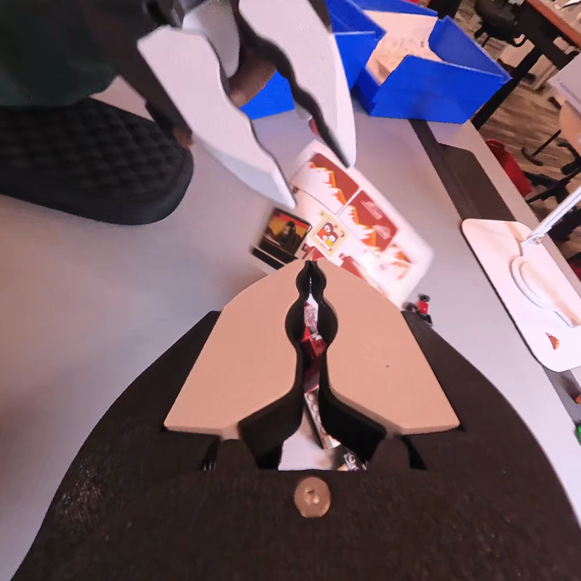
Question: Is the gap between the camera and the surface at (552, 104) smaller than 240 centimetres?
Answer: No.

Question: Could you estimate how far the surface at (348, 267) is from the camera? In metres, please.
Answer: About 0.166 metres.

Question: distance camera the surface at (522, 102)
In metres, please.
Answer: About 3.392 metres.

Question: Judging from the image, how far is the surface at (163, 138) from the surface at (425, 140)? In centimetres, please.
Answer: About 43.7 centimetres.

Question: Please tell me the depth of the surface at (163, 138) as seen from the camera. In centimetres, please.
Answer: About 30.2 centimetres.

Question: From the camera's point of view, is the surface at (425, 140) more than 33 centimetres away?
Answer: Yes.

